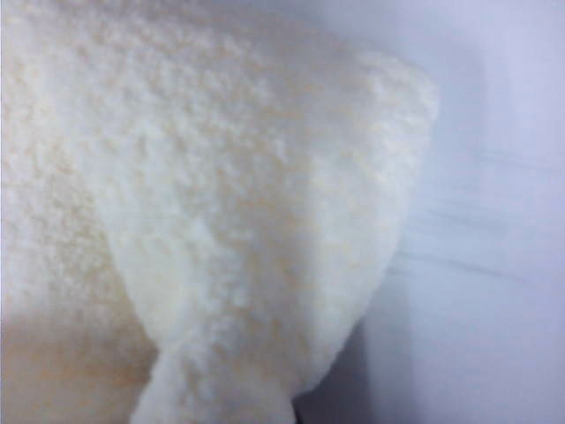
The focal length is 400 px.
**Which one's further back, the surface at (312, 26) or the cloth near (213, 202)?**
surface at (312, 26)

**Camera-to-surface at (491, 68) range? Report lengths in millimeters. Just the number.**
123

**What's the depth to the surface at (154, 170)? Report lengths in millimeters. Just the number.**
111

**Work out how far the surface at (362, 343) is from the camera's viewpoint. Report lengths in millimeters. Just the number.**
138

**is the camera less than 60 millimetres away from the surface at (71, 131)**
no

